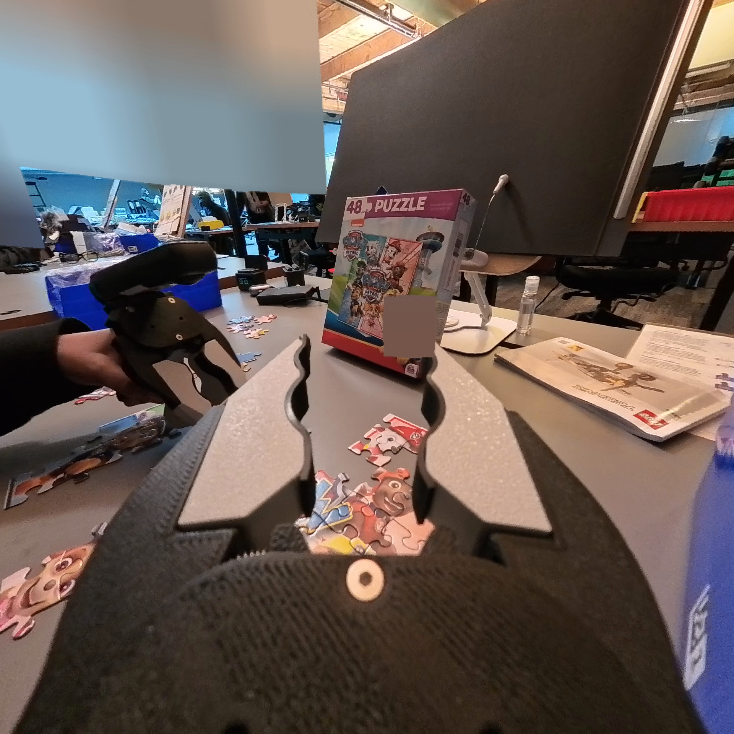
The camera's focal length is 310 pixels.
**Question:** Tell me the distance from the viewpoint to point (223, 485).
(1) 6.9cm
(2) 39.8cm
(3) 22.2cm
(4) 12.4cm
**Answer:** (1) 6.9cm

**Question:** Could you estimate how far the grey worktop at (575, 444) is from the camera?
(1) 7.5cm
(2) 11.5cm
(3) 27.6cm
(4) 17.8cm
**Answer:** (3) 27.6cm

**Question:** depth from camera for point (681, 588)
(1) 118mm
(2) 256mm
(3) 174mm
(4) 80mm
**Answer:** (3) 174mm

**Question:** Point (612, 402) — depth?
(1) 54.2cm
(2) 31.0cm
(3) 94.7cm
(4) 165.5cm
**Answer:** (2) 31.0cm

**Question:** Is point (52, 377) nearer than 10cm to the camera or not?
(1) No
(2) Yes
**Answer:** (1) No

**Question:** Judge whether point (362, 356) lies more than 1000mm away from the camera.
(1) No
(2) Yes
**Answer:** (1) No

